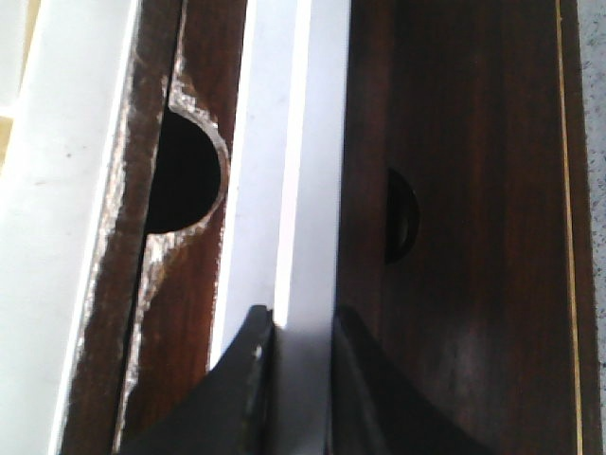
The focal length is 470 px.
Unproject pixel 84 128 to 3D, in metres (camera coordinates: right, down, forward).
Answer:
(-0.069, -0.025, 0.149)

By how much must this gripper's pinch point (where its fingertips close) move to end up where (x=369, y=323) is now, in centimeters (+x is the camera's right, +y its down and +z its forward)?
(2.4, 0.8, 5.2)

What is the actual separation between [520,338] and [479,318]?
0.076 feet

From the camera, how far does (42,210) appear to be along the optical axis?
0.141 meters

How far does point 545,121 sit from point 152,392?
0.678ft

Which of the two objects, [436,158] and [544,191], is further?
[544,191]

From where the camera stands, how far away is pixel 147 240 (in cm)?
14.6

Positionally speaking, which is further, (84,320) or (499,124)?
(499,124)

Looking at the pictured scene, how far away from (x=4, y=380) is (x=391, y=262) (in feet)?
0.428

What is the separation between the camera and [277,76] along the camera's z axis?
14.7cm

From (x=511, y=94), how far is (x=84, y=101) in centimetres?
18.2

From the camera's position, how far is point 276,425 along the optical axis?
0.306ft

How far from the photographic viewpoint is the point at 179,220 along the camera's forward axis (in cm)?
15.1

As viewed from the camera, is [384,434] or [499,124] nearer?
[384,434]

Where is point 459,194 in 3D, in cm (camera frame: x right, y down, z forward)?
(6.6, -0.6, 19.8)

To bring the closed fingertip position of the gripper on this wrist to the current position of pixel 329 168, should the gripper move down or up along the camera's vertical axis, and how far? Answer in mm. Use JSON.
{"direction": "up", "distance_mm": 42}

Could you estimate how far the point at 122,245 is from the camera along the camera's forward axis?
0.468ft

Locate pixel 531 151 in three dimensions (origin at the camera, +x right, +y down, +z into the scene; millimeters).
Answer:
(106, -27, 220)

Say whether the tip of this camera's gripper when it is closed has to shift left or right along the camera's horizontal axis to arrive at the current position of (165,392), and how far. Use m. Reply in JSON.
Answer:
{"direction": "left", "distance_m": 0.041}

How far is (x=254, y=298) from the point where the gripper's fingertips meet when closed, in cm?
2.6

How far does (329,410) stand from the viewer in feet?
0.334

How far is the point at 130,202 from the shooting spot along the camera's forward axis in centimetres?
14.5

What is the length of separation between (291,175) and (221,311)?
0.171ft

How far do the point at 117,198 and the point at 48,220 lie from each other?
0.021m

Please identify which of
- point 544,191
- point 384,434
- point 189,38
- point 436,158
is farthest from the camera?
point 544,191

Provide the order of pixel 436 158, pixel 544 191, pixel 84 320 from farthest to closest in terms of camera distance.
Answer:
pixel 544 191 → pixel 436 158 → pixel 84 320

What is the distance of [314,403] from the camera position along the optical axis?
96 millimetres
